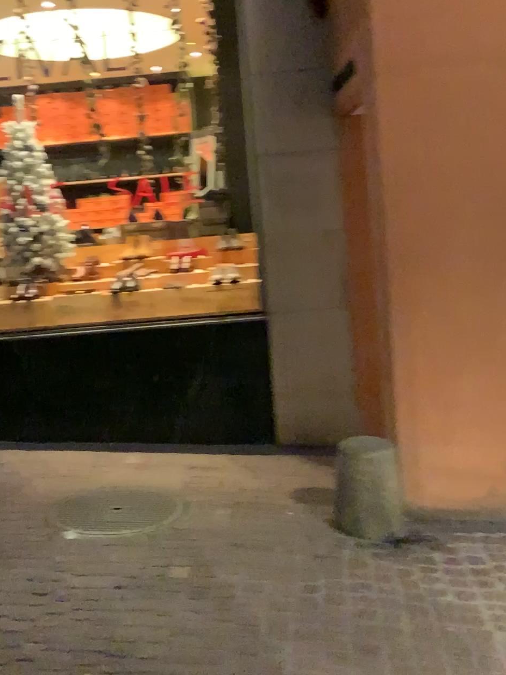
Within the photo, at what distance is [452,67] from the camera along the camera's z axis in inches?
161

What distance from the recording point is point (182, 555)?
149 inches

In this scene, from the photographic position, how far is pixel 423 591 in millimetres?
3475

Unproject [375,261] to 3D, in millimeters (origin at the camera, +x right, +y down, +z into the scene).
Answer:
(609, -381, 4260)

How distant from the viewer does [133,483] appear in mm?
4776

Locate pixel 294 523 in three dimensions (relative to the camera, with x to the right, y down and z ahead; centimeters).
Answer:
(20, 89, 420)

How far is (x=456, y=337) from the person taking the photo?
4.23 metres

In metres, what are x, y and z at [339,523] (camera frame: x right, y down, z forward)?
(0.41, 0.89, 4.20)

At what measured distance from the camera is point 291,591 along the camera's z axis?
3449 mm

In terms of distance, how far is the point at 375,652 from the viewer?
2997mm

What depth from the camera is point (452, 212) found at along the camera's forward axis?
13.6 feet

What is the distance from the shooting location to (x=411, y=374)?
169 inches
